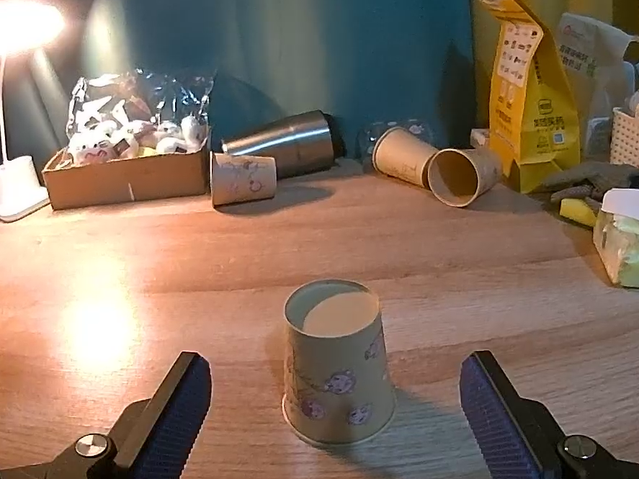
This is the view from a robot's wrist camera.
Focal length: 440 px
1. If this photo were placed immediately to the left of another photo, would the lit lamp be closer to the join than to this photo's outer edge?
no
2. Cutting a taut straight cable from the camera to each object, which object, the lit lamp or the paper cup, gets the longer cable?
the lit lamp
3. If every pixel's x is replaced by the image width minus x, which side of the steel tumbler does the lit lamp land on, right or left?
right
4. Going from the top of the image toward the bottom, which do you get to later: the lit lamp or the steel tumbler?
the steel tumbler
